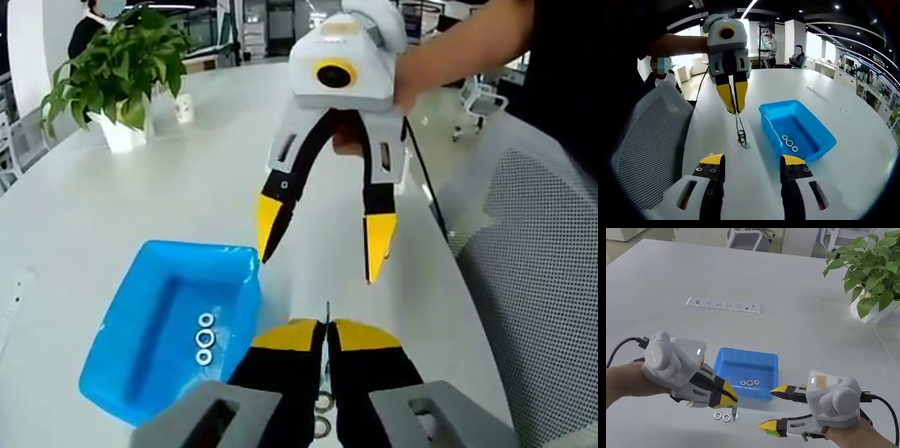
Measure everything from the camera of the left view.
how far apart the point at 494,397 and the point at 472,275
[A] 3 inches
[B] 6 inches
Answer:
B
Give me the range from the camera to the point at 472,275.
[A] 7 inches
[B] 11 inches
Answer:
B
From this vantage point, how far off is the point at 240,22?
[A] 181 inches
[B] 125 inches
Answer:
A
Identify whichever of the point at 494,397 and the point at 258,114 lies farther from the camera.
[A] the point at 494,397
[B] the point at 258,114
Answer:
B
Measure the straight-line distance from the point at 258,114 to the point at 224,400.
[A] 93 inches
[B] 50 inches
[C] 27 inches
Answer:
C
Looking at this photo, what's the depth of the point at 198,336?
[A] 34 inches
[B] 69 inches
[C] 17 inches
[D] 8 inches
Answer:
D
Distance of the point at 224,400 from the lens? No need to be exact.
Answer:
2 inches
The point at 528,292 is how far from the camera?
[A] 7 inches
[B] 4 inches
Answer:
A
